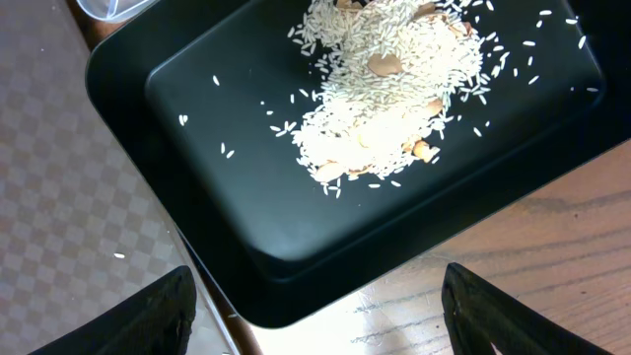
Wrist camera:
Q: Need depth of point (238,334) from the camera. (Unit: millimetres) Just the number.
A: 232
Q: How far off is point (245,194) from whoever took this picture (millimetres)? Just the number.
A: 215
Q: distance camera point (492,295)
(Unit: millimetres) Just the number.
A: 71
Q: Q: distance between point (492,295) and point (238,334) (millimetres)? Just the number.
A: 207
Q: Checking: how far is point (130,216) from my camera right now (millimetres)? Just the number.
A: 221
